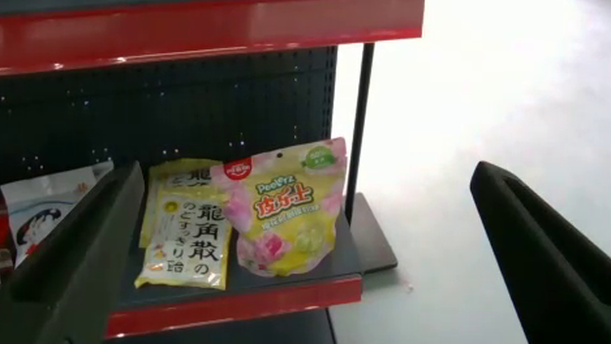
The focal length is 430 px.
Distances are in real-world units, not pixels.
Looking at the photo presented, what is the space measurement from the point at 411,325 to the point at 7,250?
1.004 m

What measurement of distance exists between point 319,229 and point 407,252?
0.821 m

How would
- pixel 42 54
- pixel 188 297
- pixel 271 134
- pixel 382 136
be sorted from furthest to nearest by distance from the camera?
pixel 382 136 > pixel 271 134 > pixel 188 297 > pixel 42 54

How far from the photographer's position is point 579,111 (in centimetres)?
184.0

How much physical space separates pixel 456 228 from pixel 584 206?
0.472 m

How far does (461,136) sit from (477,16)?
870 mm

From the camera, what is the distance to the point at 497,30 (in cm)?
216.5

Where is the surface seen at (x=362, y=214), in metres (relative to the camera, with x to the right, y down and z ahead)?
(0.184, 0.139, 1.403)

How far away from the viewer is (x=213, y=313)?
61.5 cm

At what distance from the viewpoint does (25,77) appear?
24.93 inches

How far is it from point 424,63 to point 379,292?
1.142 metres

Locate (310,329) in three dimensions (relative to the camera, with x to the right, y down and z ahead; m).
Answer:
(0.012, 0.372, 1.001)

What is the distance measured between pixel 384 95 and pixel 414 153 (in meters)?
0.322

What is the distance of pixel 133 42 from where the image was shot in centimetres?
31.2

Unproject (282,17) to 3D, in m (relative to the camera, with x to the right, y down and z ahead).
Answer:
(-0.018, -0.116, 0.330)

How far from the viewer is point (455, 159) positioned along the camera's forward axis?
1624 millimetres

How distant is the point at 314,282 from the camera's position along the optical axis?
63.0 centimetres

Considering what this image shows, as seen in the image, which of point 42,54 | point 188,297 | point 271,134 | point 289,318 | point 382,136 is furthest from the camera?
point 382,136

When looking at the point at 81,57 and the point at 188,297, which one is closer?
the point at 81,57

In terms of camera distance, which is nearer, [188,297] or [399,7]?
[399,7]

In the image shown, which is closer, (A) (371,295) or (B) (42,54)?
(B) (42,54)

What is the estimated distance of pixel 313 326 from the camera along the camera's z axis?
1.007 metres

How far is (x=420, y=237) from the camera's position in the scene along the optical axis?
1.393m
